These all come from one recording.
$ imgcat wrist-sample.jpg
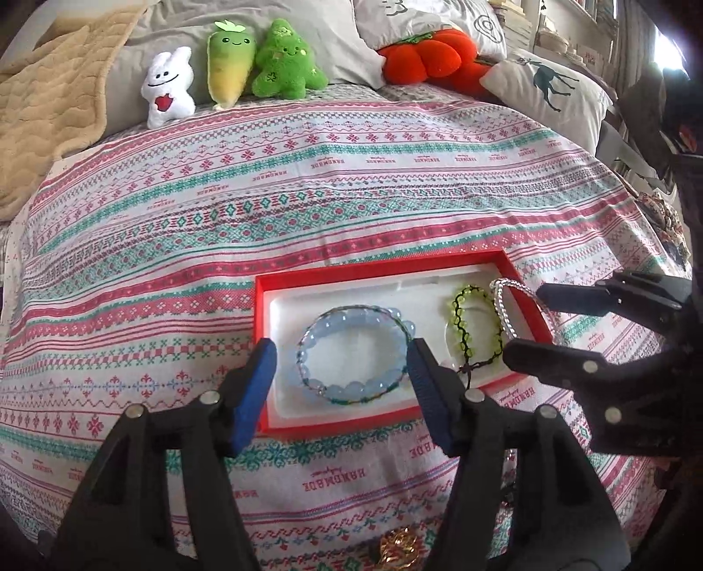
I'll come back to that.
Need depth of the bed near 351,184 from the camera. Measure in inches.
11.7 inches
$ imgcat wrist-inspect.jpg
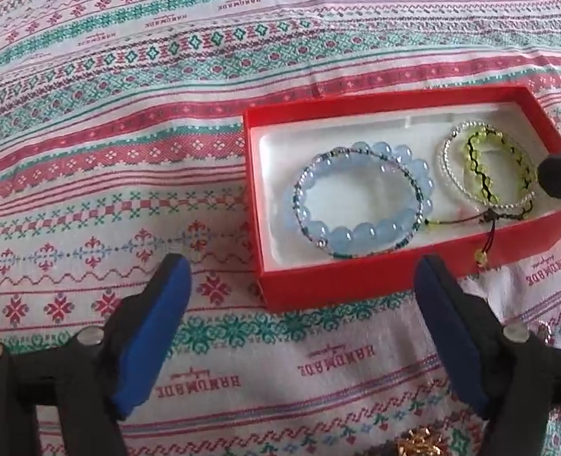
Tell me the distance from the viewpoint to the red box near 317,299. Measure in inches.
7.0 inches
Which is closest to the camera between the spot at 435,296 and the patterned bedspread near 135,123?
The spot at 435,296
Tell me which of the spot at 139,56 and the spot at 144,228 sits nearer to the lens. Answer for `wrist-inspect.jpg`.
The spot at 144,228
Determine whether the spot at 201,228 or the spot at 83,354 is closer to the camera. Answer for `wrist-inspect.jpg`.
The spot at 83,354
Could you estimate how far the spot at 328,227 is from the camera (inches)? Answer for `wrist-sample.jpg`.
9.5 inches
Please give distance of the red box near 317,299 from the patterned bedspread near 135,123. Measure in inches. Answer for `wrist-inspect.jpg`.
6.6 inches
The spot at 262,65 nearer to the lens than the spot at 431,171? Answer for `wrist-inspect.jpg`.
No
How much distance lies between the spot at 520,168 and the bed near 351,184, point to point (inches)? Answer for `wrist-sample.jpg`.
11.9 inches
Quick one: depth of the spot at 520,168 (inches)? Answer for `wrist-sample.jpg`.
13.9 inches
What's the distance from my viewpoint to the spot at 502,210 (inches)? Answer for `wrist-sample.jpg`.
11.3 inches
